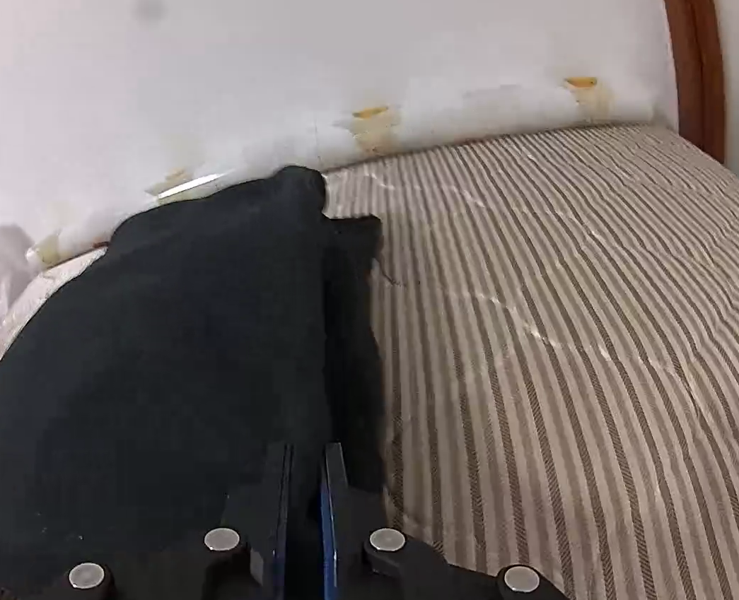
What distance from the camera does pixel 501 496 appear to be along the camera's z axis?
6.29 inches

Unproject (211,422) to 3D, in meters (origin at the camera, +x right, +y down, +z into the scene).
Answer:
(-0.058, 0.045, 0.149)

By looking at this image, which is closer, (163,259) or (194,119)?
(163,259)

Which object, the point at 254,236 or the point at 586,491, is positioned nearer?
the point at 586,491

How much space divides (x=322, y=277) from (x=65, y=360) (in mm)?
150

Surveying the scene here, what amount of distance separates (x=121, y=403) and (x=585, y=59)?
0.583 metres

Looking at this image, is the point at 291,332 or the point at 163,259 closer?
the point at 291,332

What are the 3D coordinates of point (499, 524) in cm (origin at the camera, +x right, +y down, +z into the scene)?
(5.4, 8.6, 15.0)

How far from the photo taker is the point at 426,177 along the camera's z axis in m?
0.416

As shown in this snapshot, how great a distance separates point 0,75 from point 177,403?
0.667 metres

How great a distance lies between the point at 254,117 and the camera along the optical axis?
502mm

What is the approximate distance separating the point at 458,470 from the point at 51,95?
0.674 metres

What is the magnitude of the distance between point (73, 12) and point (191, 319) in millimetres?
539

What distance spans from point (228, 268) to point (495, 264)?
6.74 inches

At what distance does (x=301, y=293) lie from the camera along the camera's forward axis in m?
0.190

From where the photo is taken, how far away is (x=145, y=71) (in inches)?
17.90

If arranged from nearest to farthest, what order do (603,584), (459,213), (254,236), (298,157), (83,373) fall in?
(603,584) → (83,373) → (254,236) → (459,213) → (298,157)

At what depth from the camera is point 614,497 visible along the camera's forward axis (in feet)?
0.471

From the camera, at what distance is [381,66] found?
464 mm

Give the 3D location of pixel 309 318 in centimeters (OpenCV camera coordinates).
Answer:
(-2.5, 0.8, 17.8)

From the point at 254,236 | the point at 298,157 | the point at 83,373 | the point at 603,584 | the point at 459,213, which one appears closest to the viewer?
the point at 603,584

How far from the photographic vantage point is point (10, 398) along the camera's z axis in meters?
0.184

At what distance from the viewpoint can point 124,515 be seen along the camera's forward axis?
132 mm
